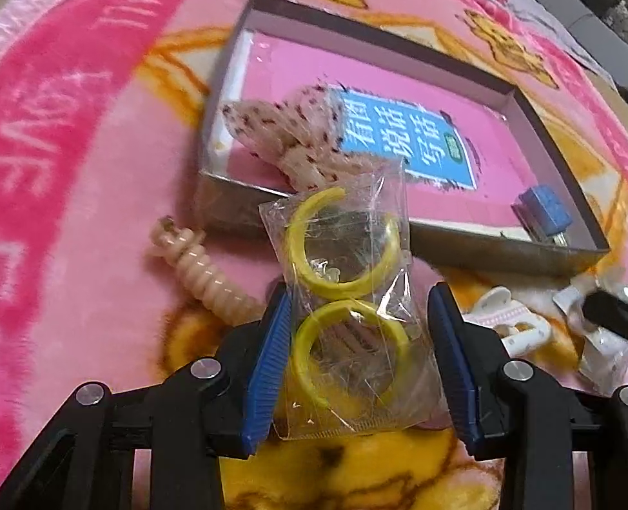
Measured from the camera, the closer of the spot at (323, 243) and the spot at (107, 15) is the spot at (323, 243).
The estimated depth of the spot at (616, 123) from the camera is 58.5 centimeters.
The distance from the camera to the spot at (504, 170) is 32.1 centimeters.
The spot at (327, 116) lies at a distance from the spot at (107, 15) of about 22.1 centimeters.
The distance between the lens and the spot at (98, 245) is 17.0 centimeters.
